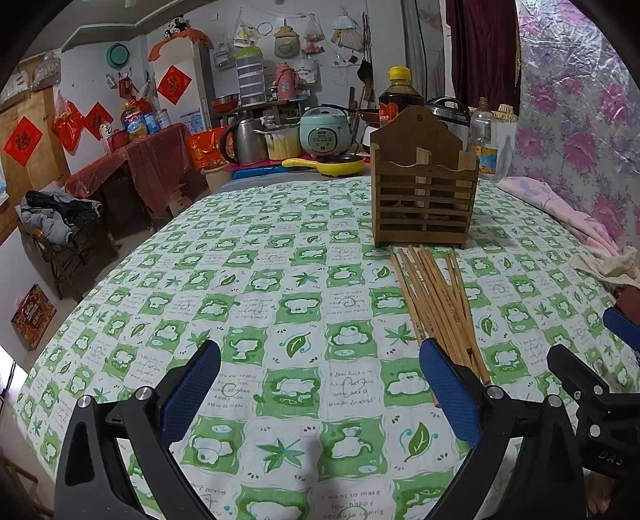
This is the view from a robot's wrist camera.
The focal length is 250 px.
Guess how far the point at x=295, y=308 is from the lens. Report lengths in centimeters. approximately 24.5 cm
How far from the camera would you say the point at x=206, y=283 is? Report lengths in centimeters. approximately 28.7 cm
Give an estimate of the distance between the point at x=123, y=369 and the point at x=206, y=283. Report lengths in centimeters. approximately 15.2 cm
ok so the point at x=396, y=170 and the point at x=123, y=369, which one is further away from the camera in this shot the point at x=396, y=170
